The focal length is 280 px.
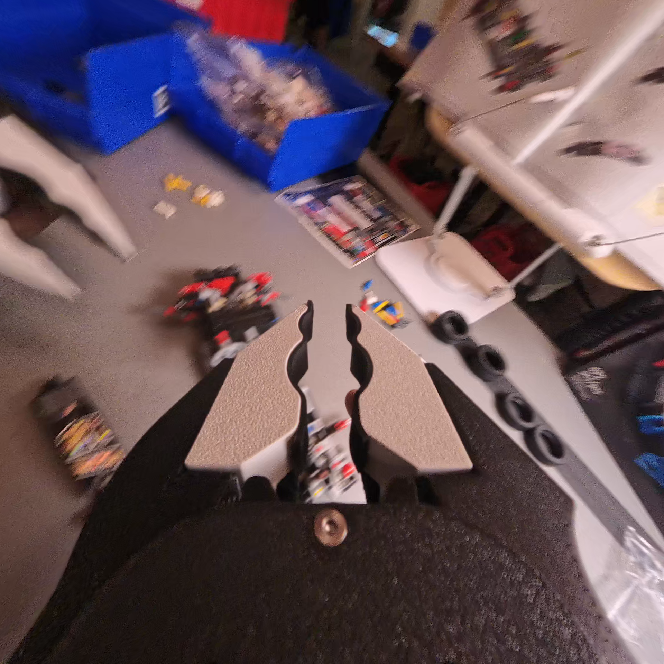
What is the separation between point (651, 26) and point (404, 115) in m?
3.640

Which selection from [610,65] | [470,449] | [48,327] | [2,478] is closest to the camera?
[470,449]

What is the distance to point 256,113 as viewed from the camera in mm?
413

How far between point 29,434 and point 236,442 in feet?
0.720

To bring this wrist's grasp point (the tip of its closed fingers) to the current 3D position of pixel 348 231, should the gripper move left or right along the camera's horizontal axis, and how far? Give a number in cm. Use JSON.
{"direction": "right", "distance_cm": 2.5}

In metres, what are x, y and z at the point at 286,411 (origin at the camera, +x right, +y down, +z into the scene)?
(-0.012, 0.022, 0.076)

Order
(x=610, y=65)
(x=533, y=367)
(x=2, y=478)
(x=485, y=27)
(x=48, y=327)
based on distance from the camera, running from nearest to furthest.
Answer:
1. (x=2, y=478)
2. (x=48, y=327)
3. (x=610, y=65)
4. (x=485, y=27)
5. (x=533, y=367)

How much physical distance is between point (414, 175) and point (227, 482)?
2.075 m

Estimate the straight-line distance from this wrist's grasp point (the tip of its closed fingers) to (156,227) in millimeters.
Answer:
279

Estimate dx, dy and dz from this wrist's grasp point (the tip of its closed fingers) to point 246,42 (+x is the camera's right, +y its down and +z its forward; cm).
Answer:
(-13.5, -44.4, 28.8)

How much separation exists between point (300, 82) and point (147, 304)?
44.9 cm

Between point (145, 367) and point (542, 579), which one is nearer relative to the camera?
point (542, 579)

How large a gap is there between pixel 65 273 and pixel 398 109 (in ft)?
12.841

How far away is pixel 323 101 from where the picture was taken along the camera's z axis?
0.469 meters

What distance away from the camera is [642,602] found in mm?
242

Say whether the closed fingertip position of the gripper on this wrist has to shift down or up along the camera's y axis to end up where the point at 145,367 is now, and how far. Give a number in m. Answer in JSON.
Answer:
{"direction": "down", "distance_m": 0.044}

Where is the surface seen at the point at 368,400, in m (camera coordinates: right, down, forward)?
(0.010, 0.020, 0.080)

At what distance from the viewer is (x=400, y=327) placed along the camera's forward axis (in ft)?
1.160

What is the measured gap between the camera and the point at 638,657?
0.216 meters

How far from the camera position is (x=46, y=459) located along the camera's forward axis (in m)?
0.183

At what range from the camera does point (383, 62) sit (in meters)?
1.731

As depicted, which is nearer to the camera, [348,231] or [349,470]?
[349,470]

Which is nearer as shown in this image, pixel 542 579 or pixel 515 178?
pixel 542 579

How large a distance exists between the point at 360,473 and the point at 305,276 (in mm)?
228

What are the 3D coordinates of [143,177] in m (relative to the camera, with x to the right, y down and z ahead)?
(-0.239, -0.196, 0.353)

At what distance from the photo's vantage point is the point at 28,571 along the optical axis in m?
0.155

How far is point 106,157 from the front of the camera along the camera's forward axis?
0.350 metres
